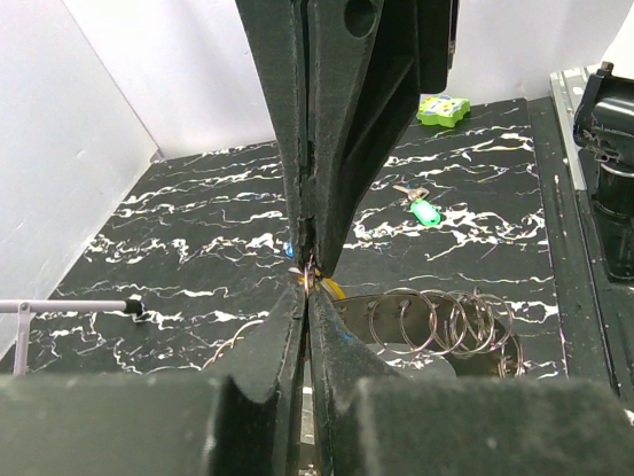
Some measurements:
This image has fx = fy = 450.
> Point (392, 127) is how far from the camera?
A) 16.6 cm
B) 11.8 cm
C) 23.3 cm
A) 16.6 cm
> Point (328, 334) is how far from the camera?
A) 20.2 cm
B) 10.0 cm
B) 10.0 cm
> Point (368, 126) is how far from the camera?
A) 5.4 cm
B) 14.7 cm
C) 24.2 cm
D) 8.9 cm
B) 14.7 cm
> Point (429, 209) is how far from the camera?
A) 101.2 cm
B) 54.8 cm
B) 54.8 cm
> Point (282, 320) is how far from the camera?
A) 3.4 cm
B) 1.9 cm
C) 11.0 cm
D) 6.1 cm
C) 11.0 cm
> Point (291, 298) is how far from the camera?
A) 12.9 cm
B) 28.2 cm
A) 12.9 cm
